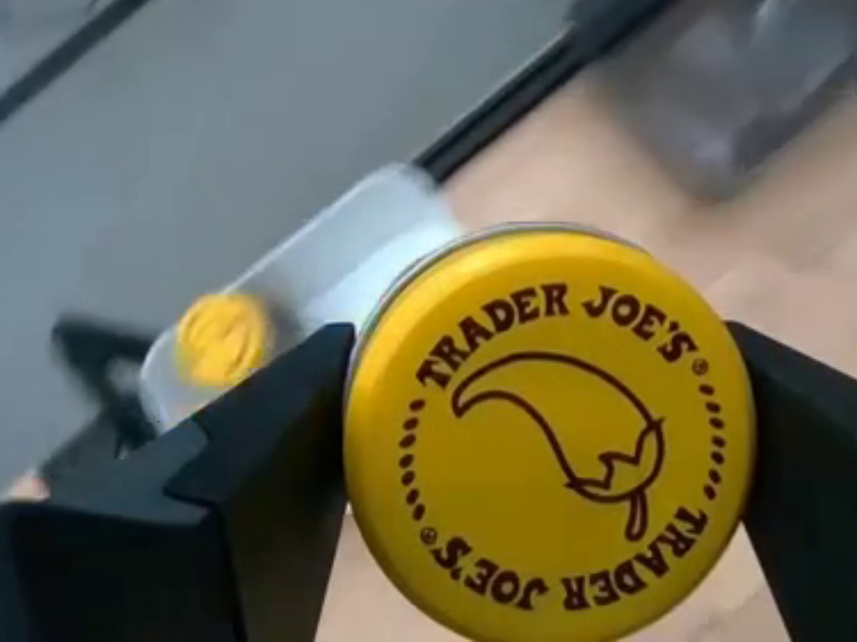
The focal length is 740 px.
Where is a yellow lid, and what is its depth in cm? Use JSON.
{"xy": [551, 435], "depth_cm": 8.1}
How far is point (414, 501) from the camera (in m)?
0.080
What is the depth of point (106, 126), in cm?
159.8
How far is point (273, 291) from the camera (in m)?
0.450
